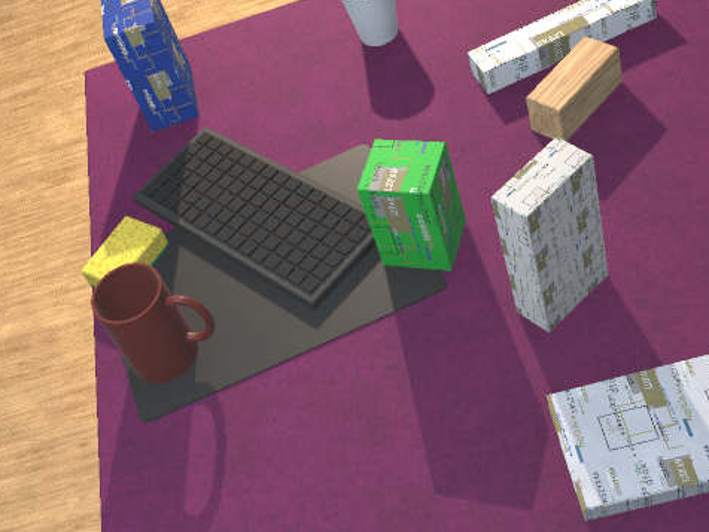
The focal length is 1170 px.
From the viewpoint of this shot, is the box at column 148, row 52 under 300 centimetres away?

yes

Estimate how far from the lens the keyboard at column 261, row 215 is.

Looks like 131 centimetres.

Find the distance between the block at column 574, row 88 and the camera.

126 centimetres.

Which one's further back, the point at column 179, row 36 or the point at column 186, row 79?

The more distant is the point at column 179, row 36.

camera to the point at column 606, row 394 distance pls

Roughly 107 centimetres from the viewpoint.

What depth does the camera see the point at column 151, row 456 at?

Somewhere near 117 centimetres.

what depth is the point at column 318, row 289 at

The camera is 123 centimetres from the point at column 318, row 289.

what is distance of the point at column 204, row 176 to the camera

137 centimetres or so.

